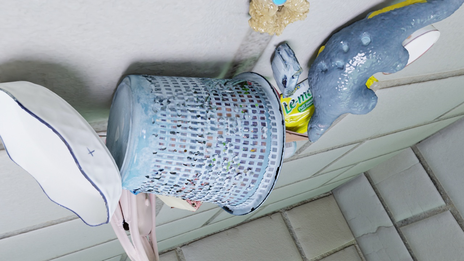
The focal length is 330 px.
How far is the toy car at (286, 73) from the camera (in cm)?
56.5
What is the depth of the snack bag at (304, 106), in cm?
73.7
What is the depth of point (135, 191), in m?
0.623
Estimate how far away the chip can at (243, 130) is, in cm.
63.7
